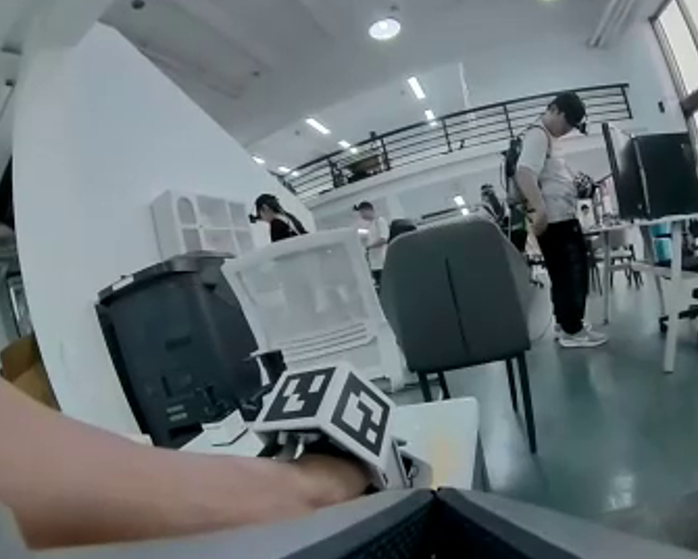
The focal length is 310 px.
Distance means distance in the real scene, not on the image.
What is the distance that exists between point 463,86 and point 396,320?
6.224 m

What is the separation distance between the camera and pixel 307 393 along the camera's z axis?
0.223 metres

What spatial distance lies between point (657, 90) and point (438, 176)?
4065 millimetres

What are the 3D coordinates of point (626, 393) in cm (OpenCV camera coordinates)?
(116.5, 46.2, 93.1)

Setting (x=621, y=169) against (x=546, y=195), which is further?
(x=546, y=195)

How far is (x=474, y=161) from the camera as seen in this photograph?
5.417m

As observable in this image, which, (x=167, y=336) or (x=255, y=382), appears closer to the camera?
(x=167, y=336)

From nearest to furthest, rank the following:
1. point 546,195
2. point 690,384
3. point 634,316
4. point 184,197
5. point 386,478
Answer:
point 386,478 < point 690,384 < point 546,195 < point 634,316 < point 184,197

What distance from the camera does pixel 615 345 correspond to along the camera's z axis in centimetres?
138.5

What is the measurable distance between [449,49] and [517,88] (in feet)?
4.821

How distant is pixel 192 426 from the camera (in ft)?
3.970

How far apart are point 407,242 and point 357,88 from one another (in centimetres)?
615.0

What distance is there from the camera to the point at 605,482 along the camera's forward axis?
586 mm

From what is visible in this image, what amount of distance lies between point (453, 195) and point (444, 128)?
1.286m

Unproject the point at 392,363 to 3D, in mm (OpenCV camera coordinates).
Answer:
(130, 261, 943)

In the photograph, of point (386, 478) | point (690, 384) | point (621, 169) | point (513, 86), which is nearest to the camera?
point (386, 478)

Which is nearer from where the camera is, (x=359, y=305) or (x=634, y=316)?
(x=359, y=305)

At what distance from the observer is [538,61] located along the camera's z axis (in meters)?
4.637

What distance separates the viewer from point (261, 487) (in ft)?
0.555

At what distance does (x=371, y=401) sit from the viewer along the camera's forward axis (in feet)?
0.761

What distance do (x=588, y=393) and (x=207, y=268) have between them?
1.767m

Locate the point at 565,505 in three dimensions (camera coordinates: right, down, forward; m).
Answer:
(0.574, 0.628, 0.584)

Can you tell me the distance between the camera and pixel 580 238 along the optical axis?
1.478m
